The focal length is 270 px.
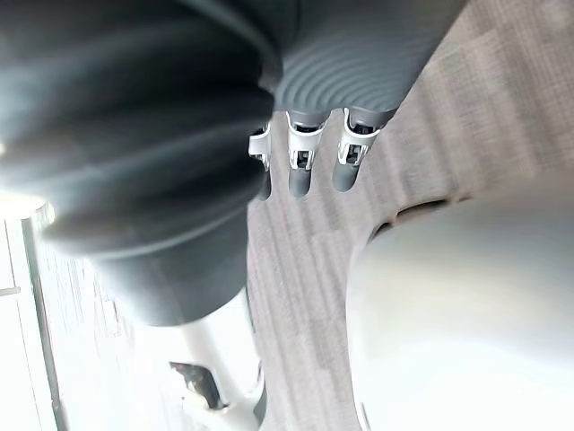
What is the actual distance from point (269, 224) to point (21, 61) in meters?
0.678

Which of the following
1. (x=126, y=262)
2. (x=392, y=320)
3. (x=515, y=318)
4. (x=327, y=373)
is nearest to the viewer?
(x=126, y=262)

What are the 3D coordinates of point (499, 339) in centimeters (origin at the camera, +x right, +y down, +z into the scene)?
(12.0, 6.2, 14.9)

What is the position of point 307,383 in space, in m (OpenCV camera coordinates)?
(0.068, 0.393, 0.683)

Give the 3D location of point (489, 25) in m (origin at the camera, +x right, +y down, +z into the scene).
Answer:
(0.333, -0.321, 0.424)

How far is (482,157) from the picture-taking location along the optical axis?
44.6cm

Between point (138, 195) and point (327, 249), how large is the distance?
59.2cm

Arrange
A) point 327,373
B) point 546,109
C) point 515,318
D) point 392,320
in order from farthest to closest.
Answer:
point 327,373, point 546,109, point 392,320, point 515,318

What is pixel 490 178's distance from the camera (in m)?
0.443

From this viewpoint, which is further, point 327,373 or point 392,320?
point 327,373

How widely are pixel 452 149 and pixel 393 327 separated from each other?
406mm

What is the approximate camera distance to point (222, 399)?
6.8cm

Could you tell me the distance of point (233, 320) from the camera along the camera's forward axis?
0.067 metres

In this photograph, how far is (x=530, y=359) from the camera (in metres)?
0.137

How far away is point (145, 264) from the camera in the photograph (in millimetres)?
53

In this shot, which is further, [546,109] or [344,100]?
[546,109]

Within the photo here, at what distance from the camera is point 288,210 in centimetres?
67.8

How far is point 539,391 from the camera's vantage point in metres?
0.132

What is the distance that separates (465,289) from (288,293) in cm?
55.2

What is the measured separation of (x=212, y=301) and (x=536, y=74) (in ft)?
1.897

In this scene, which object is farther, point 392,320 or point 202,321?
point 392,320

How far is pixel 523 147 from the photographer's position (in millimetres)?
416

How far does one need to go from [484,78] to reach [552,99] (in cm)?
9.9
